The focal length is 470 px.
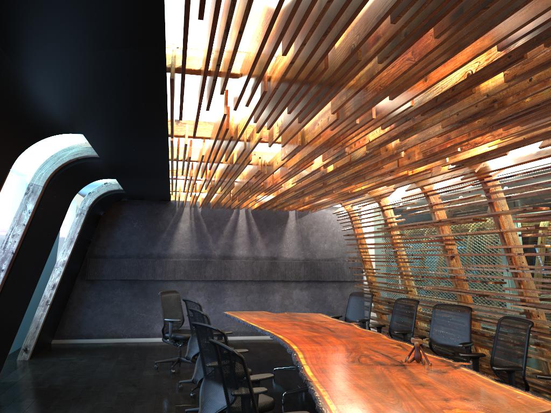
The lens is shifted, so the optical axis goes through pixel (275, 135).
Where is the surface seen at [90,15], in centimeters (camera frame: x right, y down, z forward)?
(-99, -64, 252)

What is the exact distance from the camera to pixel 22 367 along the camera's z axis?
776 centimetres

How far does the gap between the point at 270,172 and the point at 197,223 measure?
17.3 feet

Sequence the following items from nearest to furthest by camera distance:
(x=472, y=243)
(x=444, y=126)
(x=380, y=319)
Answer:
(x=444, y=126) → (x=472, y=243) → (x=380, y=319)

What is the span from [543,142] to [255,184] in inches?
167

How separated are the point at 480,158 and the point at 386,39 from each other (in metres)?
3.31

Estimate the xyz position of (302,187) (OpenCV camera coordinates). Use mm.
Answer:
(439, 845, 7632)

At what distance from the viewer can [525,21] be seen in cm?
224

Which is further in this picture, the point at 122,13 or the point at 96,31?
the point at 96,31

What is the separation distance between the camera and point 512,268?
5634 mm

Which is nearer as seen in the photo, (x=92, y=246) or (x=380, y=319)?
(x=380, y=319)

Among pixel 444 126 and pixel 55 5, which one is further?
pixel 444 126

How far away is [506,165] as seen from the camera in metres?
5.10

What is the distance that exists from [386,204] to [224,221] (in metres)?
4.33

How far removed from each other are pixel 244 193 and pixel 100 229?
3985 mm

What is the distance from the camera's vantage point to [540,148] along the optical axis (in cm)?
451

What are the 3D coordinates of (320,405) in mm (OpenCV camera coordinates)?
(318, 1888, 3305)

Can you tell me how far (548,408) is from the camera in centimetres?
330

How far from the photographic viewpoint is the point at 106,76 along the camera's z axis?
3344mm

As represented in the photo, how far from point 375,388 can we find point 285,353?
595cm

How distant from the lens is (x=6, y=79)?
133 inches

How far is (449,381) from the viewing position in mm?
4005

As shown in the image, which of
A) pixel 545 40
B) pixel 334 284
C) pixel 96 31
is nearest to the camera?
pixel 545 40
